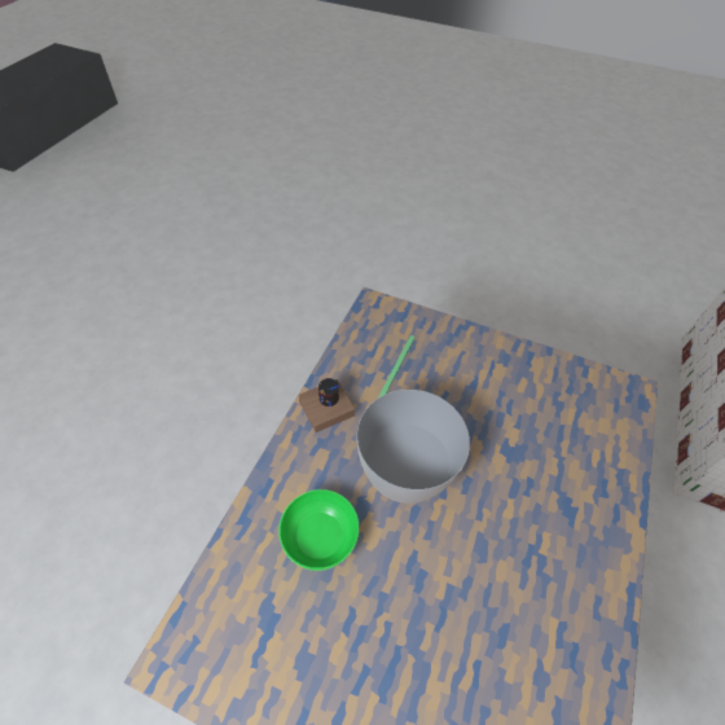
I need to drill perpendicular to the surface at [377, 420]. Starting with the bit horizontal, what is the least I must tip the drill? 11°.
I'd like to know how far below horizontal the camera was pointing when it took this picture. 53°.
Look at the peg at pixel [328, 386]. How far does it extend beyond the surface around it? 3.8 centimeters.
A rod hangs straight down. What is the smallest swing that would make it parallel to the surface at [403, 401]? 7°.
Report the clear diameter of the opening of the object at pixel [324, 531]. 11.8 centimeters.
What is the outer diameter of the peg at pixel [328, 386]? 3.7 centimeters.
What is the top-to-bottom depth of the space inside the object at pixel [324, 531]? 3.5 centimeters.
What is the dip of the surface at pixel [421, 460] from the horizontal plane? 0°.
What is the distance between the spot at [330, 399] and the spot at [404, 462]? 17.2 centimeters.
